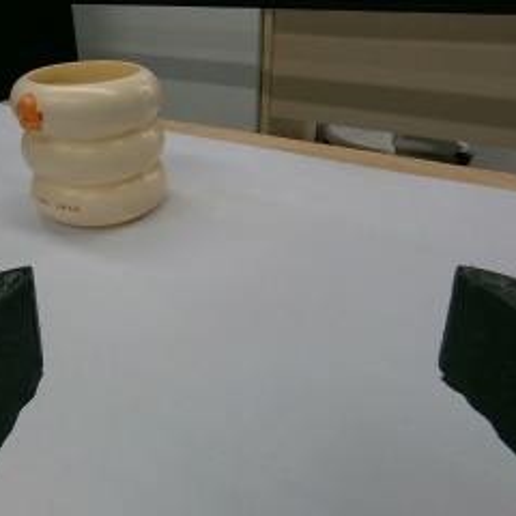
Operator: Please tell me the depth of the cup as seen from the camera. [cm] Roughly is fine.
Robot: 29 centimetres
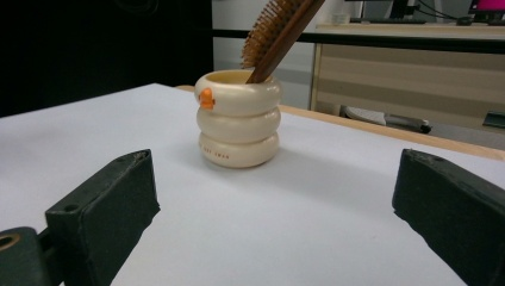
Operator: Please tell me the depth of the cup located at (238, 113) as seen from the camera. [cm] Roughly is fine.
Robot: 27 centimetres
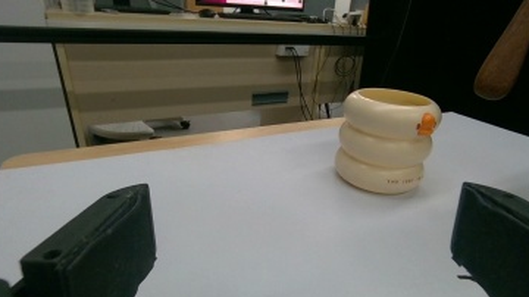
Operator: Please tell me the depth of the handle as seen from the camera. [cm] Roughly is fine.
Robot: 29 centimetres
